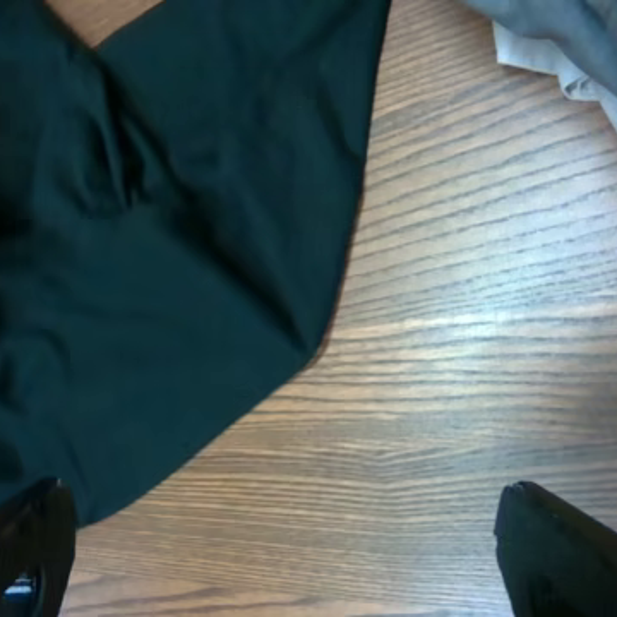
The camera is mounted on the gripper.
Is the black garment seen at (173, 161) left or right of the gripper, and by how much, in centimetres? No need to be exact. Format: JSON Count right as positive.
Answer: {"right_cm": -8}
If we only count the gripper's forward direction, how far is the black garment seen at (173, 161) from the fingertips, in centimetres? No need to be exact. Format: JSON
Answer: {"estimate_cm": 32}
